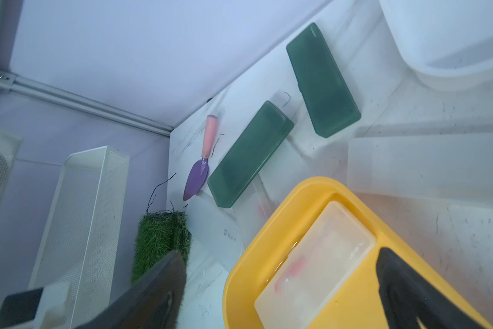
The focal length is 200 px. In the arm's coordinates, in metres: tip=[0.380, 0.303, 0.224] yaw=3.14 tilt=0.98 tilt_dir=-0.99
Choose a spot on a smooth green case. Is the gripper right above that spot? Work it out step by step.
Smooth green case: pixel (332, 109)
Where the gripper would land: (377, 234)
Offset right in the picture ≈ -0.048 m
Offset up in the picture ≈ 0.162 m
Picture right, in the arm's axes = (cos(yaw), sin(yaw)) = (cos(3.14), sin(3.14)) = (-1.000, 0.002)
Picture up, in the arm's axes = (-sin(yaw), cos(yaw)) = (-0.002, -1.000)
Move = offset right · picture right + offset up · picture up = -0.048 · (-1.000, 0.002) + 0.162 · (-0.002, -1.000) = (0.048, -0.162) m
New position = tip + move = (0.380, 0.303) + (0.048, -0.162) = (0.428, 0.141) m
Length of the move = √(0.048² + (-0.162)²) = 0.169 m
Lined up (within 0.02 m)? 0.169 ≥ 0.02, so no
